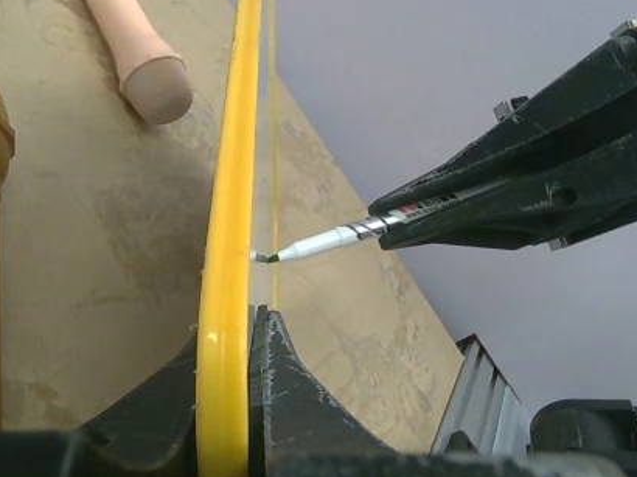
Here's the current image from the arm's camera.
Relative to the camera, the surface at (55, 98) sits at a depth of 36.9 centimeters.
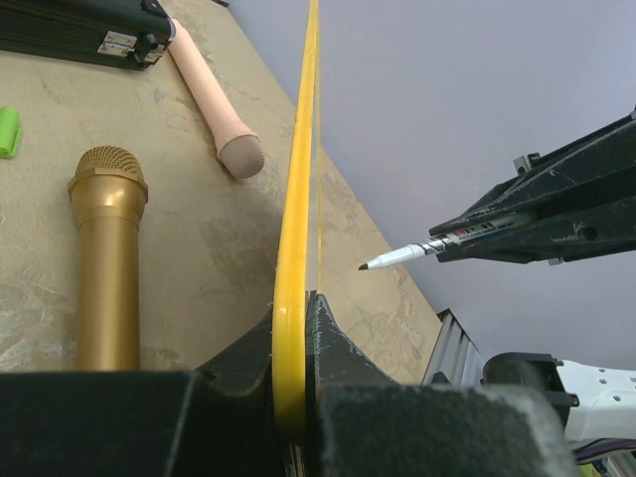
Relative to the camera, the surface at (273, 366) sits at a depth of 8.5 centimeters.
